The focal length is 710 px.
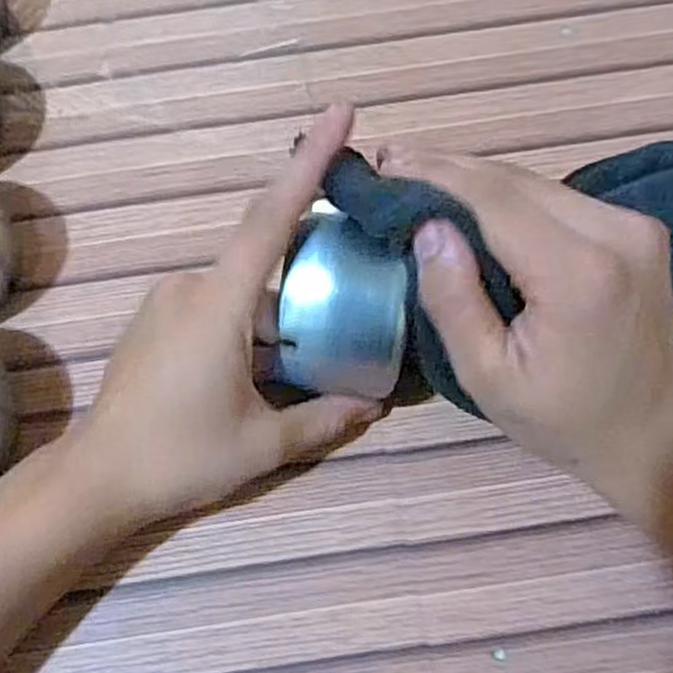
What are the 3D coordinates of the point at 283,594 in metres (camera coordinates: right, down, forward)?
(-0.023, 0.111, 0.294)

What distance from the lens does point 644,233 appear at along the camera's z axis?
258 mm

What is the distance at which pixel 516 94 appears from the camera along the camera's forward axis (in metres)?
0.423

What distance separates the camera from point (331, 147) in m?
0.271

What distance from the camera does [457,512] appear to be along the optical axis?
0.314 metres

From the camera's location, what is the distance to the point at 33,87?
40.9 cm

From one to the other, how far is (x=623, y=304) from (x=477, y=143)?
0.188m

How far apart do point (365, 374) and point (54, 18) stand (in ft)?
0.992

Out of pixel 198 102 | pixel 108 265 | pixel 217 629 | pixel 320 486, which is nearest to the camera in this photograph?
pixel 217 629

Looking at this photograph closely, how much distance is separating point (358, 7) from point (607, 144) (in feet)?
0.526

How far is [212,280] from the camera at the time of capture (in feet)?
0.845

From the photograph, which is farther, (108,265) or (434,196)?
(108,265)

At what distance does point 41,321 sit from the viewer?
13.53 inches

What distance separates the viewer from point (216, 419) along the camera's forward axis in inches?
10.37

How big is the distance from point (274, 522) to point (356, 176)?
0.488 feet

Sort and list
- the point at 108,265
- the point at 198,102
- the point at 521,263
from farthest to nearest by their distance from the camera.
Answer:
the point at 198,102 → the point at 108,265 → the point at 521,263

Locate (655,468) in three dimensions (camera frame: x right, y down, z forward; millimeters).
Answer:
(112, 49, 264)

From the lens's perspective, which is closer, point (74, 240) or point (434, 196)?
point (434, 196)

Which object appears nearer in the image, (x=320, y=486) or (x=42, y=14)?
(x=320, y=486)

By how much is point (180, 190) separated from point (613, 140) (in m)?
0.231

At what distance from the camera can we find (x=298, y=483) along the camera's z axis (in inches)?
12.50

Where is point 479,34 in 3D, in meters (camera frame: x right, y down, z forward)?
(0.077, -0.166, 0.443)

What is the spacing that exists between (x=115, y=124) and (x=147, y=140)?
22 mm
